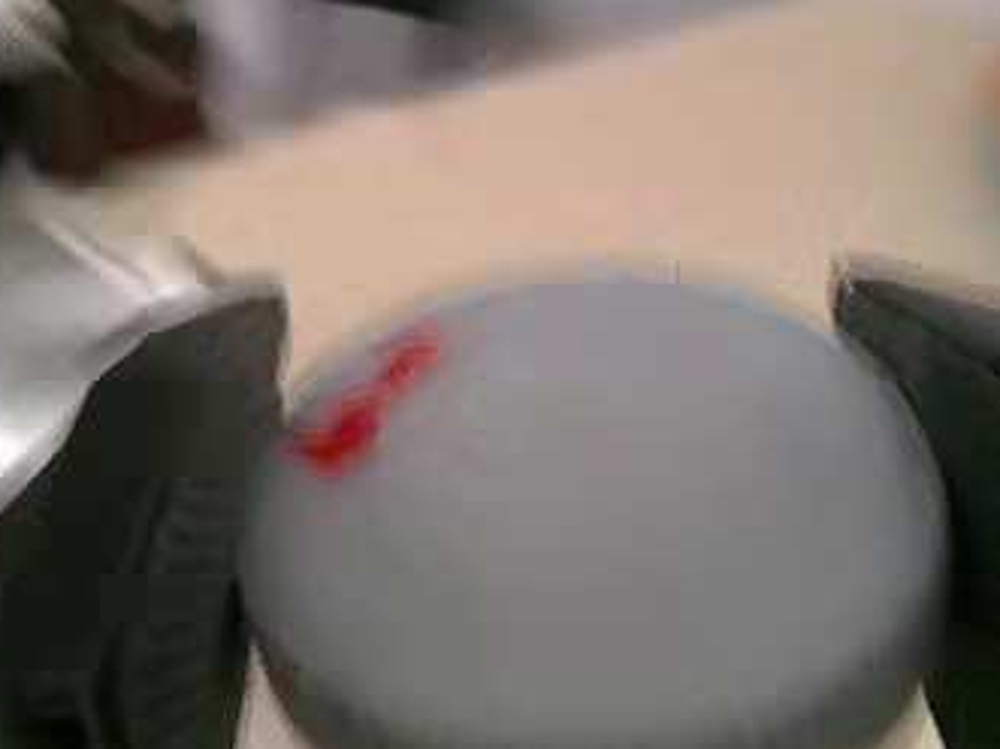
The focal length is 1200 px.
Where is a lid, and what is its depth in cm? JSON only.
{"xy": [593, 542], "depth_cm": 7.7}
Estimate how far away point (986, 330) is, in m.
0.080
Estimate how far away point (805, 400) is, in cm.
8.5
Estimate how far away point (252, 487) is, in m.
0.085
